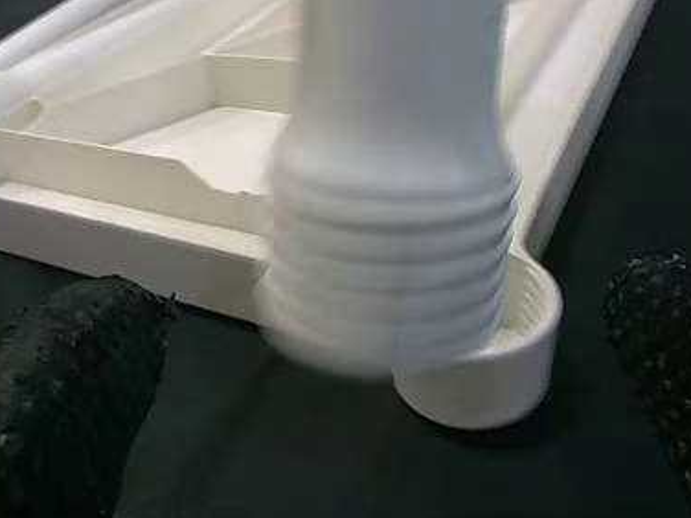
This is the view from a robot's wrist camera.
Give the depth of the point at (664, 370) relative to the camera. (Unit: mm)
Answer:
Around 89 mm
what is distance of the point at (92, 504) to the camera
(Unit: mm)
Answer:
Around 75 mm
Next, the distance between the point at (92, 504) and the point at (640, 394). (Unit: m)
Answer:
Around 0.07 m
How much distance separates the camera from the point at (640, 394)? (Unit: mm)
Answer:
Around 95 mm
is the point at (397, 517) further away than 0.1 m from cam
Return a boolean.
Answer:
True
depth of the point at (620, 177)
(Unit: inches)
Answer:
Around 12 in
